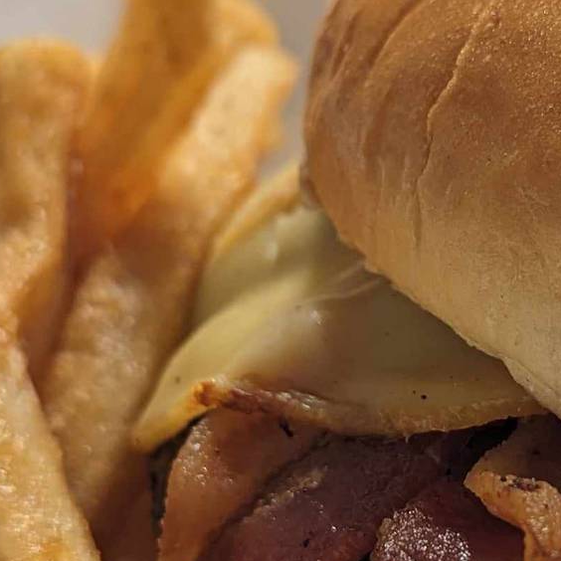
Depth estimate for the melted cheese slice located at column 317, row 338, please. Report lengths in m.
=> around 0.199 m
